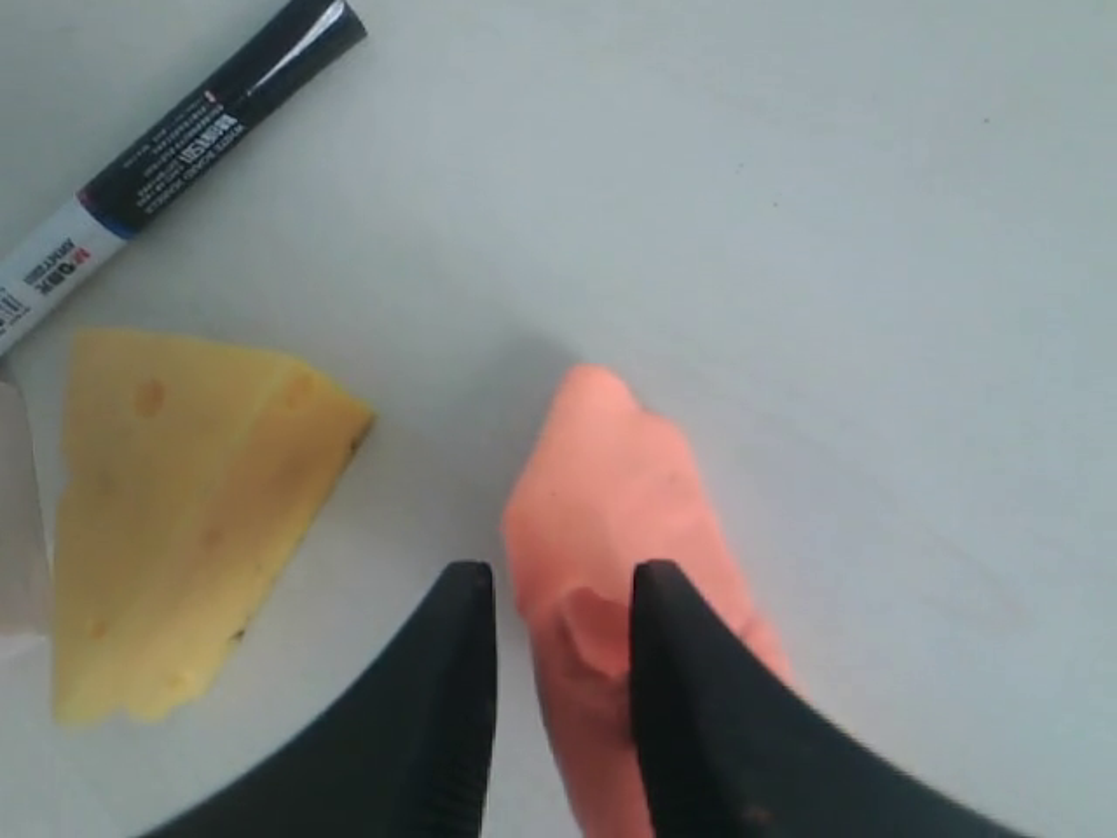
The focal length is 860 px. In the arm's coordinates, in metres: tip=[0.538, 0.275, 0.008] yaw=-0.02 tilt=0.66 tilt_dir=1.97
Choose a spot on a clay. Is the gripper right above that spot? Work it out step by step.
Clay: pixel (615, 491)
Spot straight below the gripper: (589, 623)
Offset right in the picture ≈ 0.002 m
Offset up in the picture ≈ 0.021 m
Picture right, in the arm's axes = (cos(yaw), sin(yaw)) = (cos(-0.02), sin(-0.02)) = (1.000, -0.020)
Picture up, in the arm's axes = (-sin(yaw), cos(yaw)) = (0.020, 1.000)
Move = offset right × picture right + offset up × picture up = 0.002 × (1.000, -0.020) + 0.021 × (0.020, 1.000) = (0.002, 0.021) m
Goal = tip + move = (0.538, 0.275) + (0.002, 0.021) = (0.540, 0.296) m
Distance to move = √(0.002² + 0.021²) = 0.021 m
Lined up (within 0.02 m)? 0.021 ≥ 0.02, so no
